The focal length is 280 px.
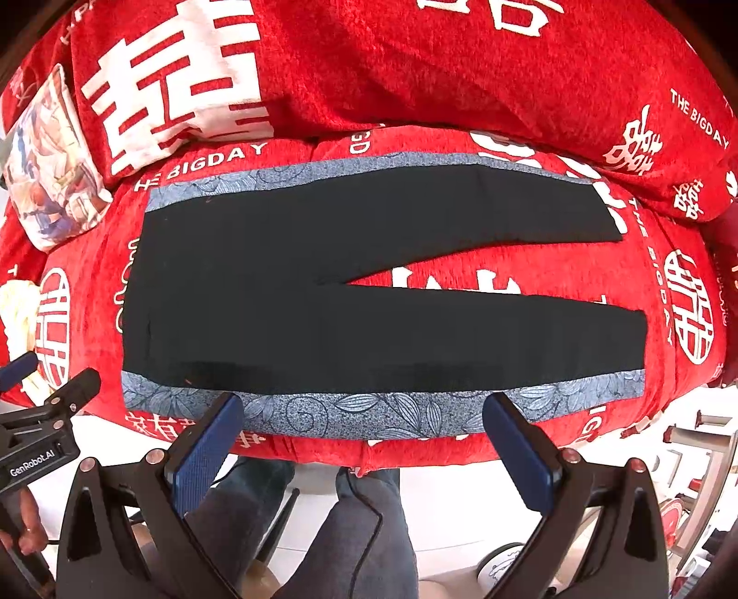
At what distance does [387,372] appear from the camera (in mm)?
313

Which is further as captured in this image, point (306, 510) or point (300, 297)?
point (306, 510)

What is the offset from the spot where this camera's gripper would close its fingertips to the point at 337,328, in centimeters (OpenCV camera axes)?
(-2.9, -2.0, 19.4)

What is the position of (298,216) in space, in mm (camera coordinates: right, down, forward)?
(-85, -130, 357)

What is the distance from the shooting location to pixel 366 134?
1.366 ft

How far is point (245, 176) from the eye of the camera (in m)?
0.381

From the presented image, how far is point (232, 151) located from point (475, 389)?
0.527m

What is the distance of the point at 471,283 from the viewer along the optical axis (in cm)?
33.4

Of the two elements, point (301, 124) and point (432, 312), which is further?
point (301, 124)

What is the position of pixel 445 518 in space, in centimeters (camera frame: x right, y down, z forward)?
(28.3, 69.7, 75.2)

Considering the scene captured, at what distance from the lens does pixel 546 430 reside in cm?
31.7

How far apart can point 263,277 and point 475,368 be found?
0.279 meters

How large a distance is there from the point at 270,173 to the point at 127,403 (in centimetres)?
41.8

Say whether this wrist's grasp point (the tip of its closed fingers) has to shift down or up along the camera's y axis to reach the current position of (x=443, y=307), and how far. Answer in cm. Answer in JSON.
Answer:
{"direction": "up", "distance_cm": 4.4}

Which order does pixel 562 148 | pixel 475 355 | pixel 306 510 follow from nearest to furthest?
pixel 475 355 → pixel 562 148 → pixel 306 510

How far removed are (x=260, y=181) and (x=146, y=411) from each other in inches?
15.15

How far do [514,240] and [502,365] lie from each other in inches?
6.73

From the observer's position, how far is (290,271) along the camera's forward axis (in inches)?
13.36

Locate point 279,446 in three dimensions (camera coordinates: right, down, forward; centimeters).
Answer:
(-11.3, 18.1, 34.5)

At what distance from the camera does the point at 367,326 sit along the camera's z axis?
0.322 metres

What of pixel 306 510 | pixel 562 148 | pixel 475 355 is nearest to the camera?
pixel 475 355

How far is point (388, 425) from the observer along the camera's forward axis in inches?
12.13

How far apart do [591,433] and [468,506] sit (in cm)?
62.9

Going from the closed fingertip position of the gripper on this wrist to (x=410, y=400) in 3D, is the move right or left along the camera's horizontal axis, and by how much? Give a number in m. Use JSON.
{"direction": "right", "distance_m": 0.053}

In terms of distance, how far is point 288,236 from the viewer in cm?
35.0

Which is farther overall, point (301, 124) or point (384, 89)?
point (301, 124)

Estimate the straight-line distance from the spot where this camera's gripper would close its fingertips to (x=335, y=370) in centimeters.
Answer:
19.1
